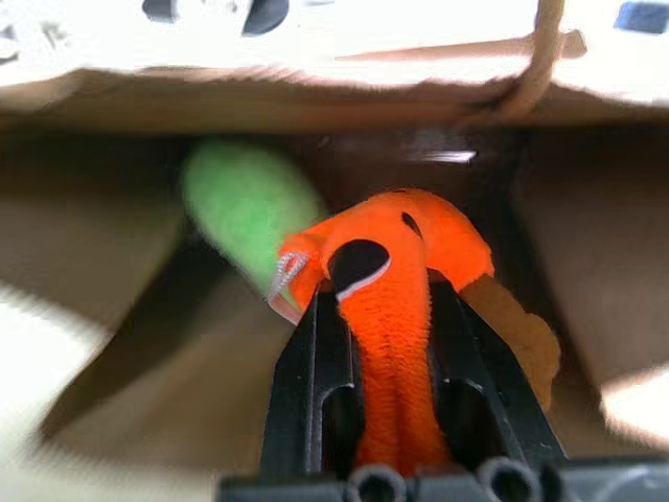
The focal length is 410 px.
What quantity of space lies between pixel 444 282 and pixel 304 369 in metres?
0.032

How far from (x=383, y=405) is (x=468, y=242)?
0.190 ft

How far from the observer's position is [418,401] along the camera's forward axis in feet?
0.212

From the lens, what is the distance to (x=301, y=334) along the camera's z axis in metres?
0.071

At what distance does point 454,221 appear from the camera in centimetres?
10.6

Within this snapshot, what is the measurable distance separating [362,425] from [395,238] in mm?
33

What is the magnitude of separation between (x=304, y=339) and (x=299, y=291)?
3.4 centimetres

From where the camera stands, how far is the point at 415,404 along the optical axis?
0.065 m

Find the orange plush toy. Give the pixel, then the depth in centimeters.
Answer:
(392, 272), 7.2 centimeters

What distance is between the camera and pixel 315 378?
63 millimetres

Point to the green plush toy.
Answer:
(247, 204)

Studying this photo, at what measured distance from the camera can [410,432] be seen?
0.063 meters

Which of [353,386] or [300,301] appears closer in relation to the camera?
[353,386]

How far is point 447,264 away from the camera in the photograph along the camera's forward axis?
0.101 metres

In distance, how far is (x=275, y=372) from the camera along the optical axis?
0.067m

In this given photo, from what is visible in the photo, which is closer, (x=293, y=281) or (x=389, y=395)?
(x=389, y=395)

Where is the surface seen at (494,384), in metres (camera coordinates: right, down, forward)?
(0.025, 0.020, 0.061)

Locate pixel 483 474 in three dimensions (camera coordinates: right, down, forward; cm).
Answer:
(2.0, 2.9, 5.3)
